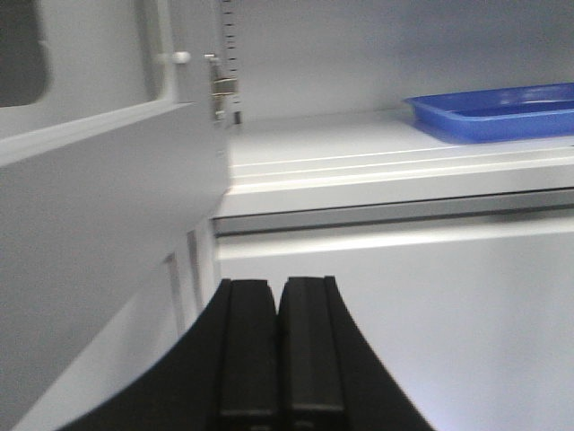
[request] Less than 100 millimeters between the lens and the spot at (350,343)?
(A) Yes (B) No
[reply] A
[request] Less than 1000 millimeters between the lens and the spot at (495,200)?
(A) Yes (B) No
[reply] A
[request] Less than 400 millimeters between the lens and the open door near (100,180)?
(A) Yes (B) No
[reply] A
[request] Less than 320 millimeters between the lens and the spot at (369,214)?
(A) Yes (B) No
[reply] B
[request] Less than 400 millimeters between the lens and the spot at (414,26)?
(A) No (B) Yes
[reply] A
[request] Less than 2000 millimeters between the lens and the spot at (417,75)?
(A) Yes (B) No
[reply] A
